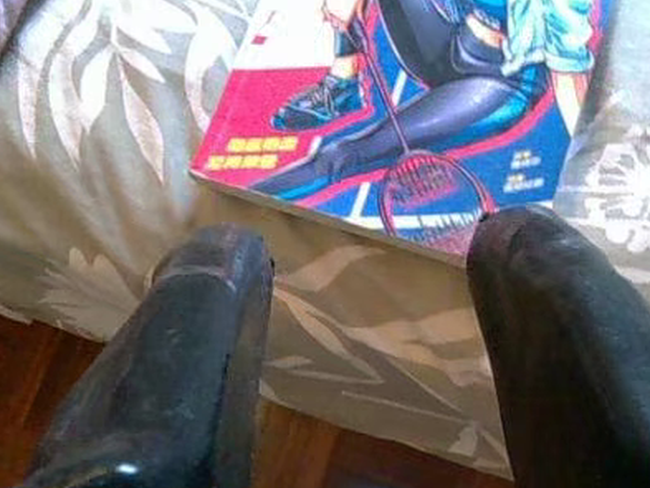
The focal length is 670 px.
Query: How far back from the lens is the spot at (434, 101)?
[A] 391 millimetres
[B] 555 millimetres
[C] 787 millimetres
[D] 275 millimetres
Result: D
Query: What is the distance between the camera and the comic book @ (444, 52)?
[A] 281 millimetres
[B] 134 millimetres
Result: A
Query: The spot at (470, 407) vs the spot at (207, 315): is the first one farther from the camera?
[A] Yes
[B] No
Result: A
Query: What's the z-distance of the spot at (483, 73) from the camera?
[A] 189 millimetres
[B] 276 millimetres
Result: B
Query: Estimate, in the real 3D scene, the distance from the comic book @ (444, 52) to the spot at (470, 407).
[A] 48 millimetres
[B] 87 millimetres
[C] 159 millimetres
[D] 26 millimetres
Result: C
